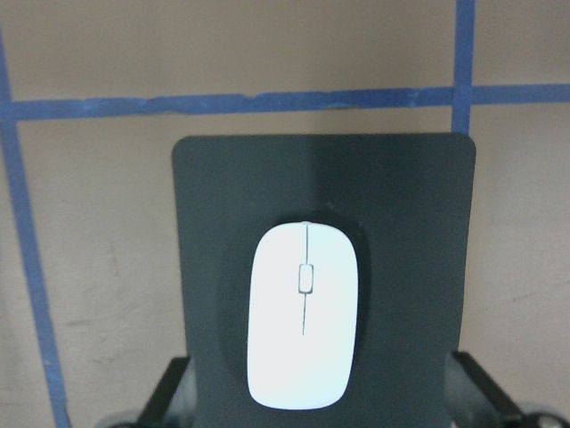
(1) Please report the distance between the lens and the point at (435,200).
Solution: 230 mm
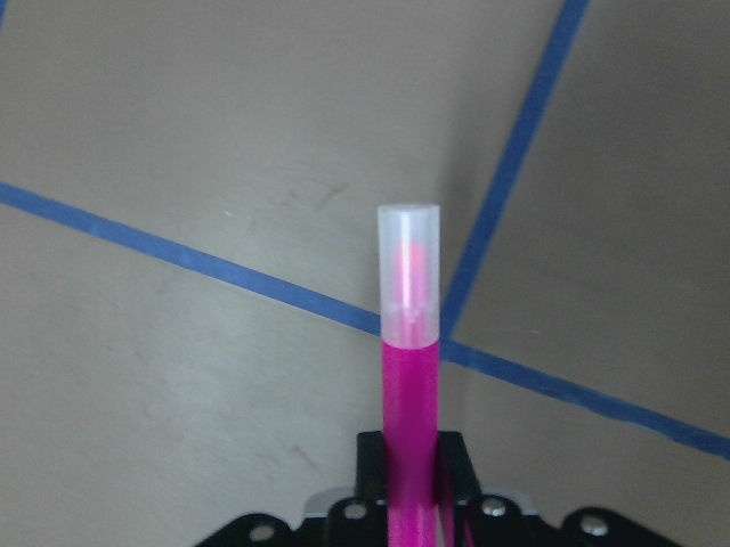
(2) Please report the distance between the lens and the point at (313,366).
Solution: 256 mm
